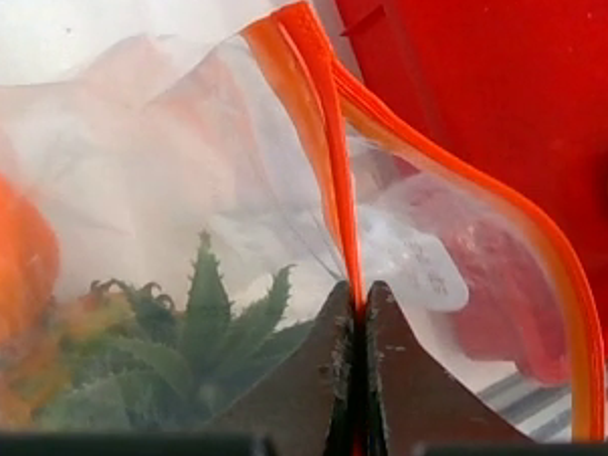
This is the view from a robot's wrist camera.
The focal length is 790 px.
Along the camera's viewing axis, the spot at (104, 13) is 420 millimeters out.
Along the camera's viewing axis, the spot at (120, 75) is 417 millimeters out.
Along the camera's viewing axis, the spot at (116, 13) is 423 millimeters out.
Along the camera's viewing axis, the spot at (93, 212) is 400 millimeters out.
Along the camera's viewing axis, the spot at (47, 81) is 398 millimeters out.
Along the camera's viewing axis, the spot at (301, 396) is 93 millimeters out.
